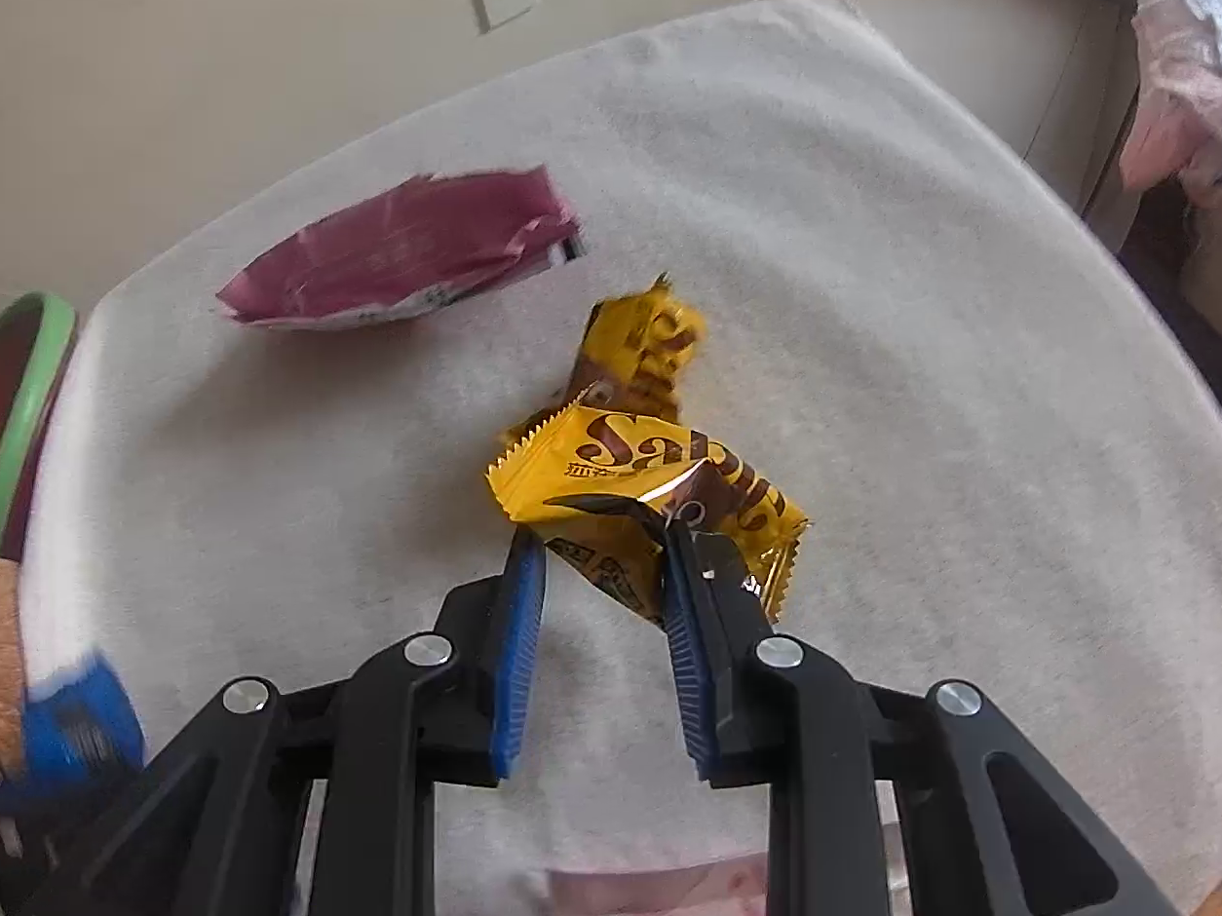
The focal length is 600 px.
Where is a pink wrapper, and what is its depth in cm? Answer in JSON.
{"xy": [427, 244], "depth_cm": 20.8}
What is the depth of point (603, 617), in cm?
17.4
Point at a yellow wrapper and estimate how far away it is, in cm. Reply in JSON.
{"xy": [589, 450], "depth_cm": 12.2}
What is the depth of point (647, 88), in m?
0.296
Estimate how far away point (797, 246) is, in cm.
22.9
